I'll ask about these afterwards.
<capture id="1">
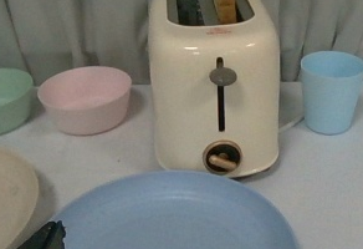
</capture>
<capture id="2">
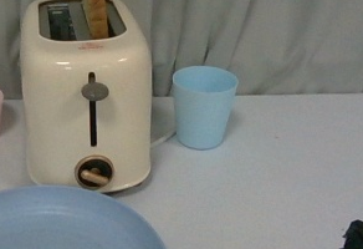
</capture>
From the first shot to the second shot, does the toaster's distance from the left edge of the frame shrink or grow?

Shrink

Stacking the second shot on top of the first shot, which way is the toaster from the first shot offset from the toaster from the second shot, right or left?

Right

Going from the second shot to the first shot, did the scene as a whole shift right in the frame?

Yes

